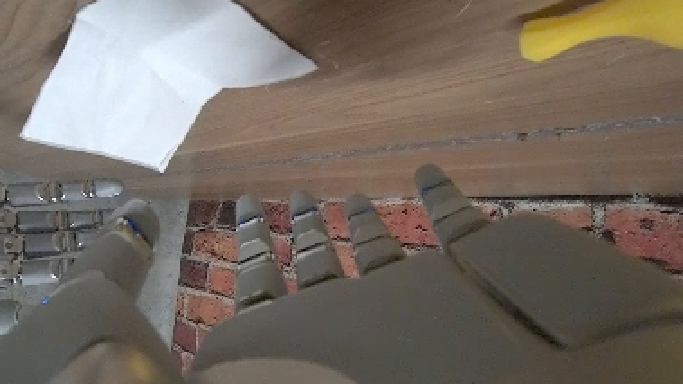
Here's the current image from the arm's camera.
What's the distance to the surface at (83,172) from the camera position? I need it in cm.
63.4 centimeters
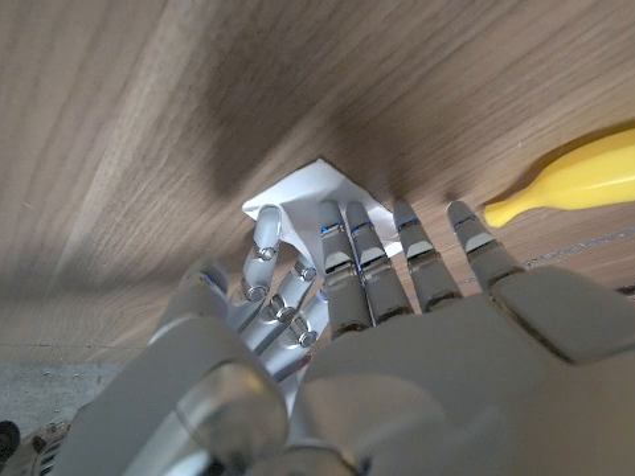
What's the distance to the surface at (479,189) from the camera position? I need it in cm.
14.8 centimeters
